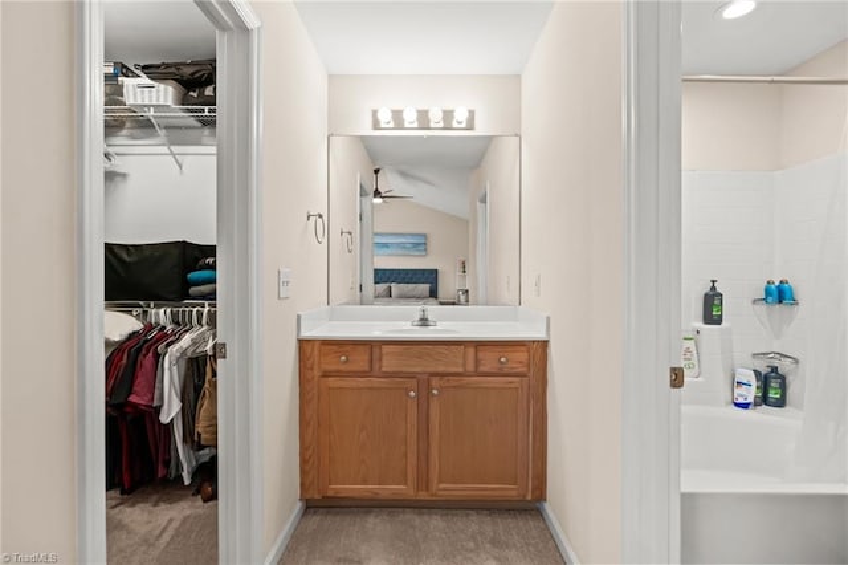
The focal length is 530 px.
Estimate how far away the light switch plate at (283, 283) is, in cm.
224.3
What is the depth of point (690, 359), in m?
2.90
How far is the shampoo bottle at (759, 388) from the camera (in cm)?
280.9
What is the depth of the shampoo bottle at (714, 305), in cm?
284.0
